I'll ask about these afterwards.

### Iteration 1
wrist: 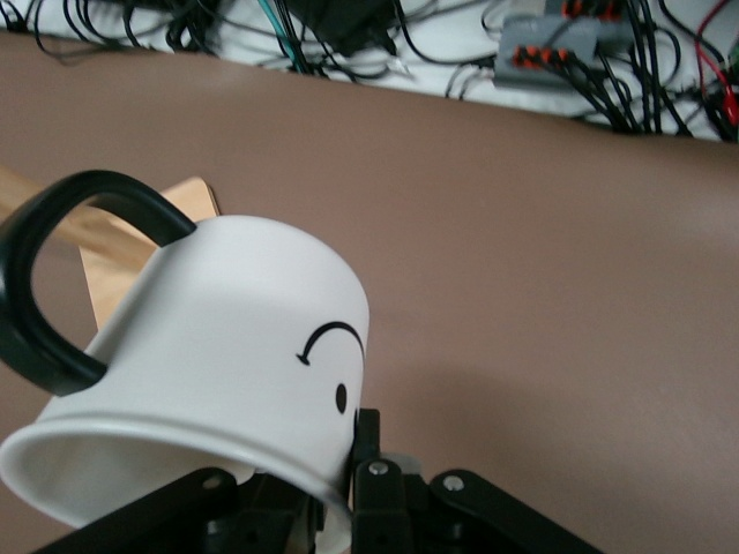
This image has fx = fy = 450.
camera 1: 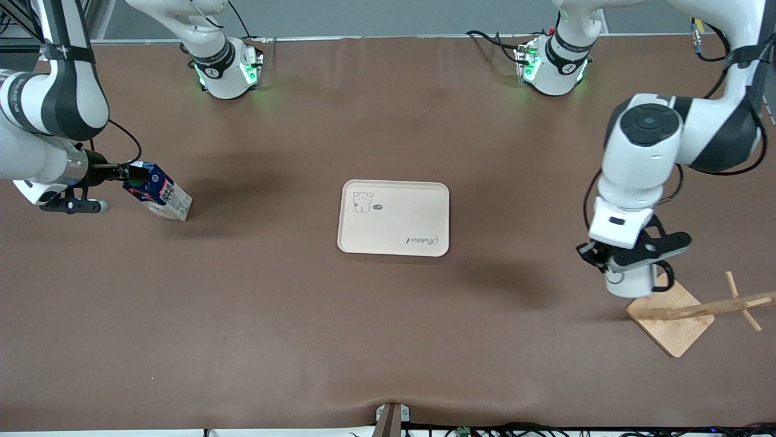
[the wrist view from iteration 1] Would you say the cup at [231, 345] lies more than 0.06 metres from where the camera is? yes
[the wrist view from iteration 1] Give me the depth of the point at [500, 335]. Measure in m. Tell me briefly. From where the picture was taken, the point at [500, 335] is about 0.417 metres away.

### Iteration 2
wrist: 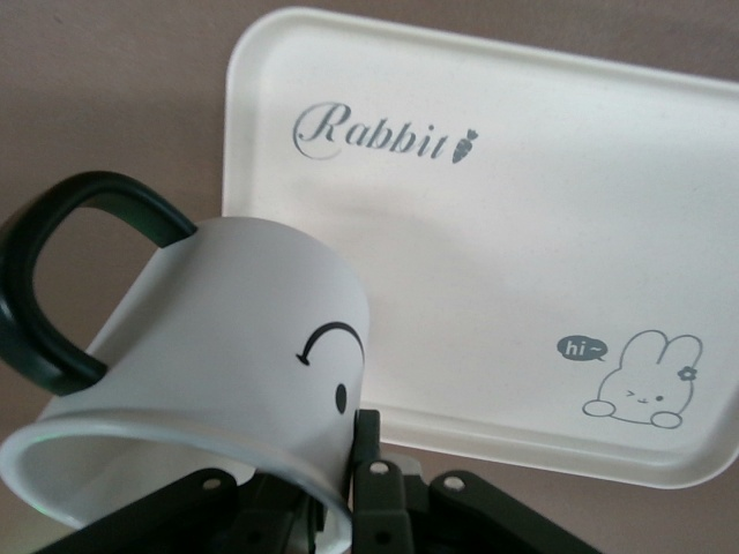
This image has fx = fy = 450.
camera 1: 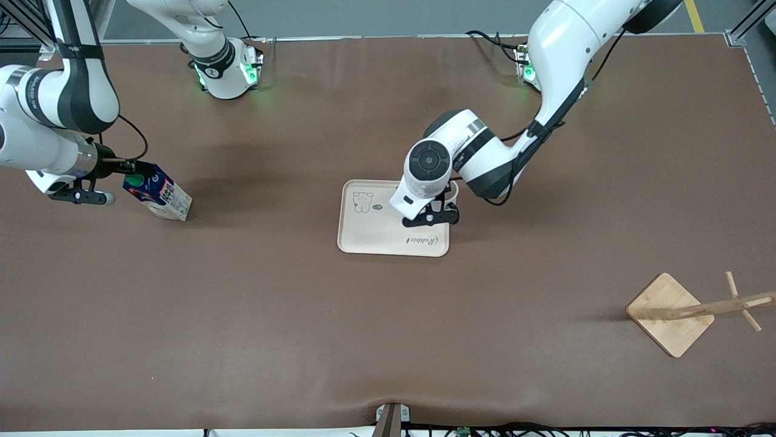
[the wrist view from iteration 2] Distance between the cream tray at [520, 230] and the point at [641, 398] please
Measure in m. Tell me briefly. The Euclidean distance from the cream tray at [520, 230] to the point at [641, 398] measures 0.131 metres.
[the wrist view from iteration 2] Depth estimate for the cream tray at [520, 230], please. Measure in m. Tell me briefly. Relative to the camera, the cream tray at [520, 230] sits at a depth of 0.228 metres.
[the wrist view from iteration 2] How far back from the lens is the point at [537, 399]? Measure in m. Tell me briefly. The point at [537, 399] lies at roughly 0.267 metres from the camera.
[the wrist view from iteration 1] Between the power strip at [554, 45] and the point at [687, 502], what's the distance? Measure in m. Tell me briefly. The 3D distance between the power strip at [554, 45] and the point at [687, 502] comes to 0.429 metres.
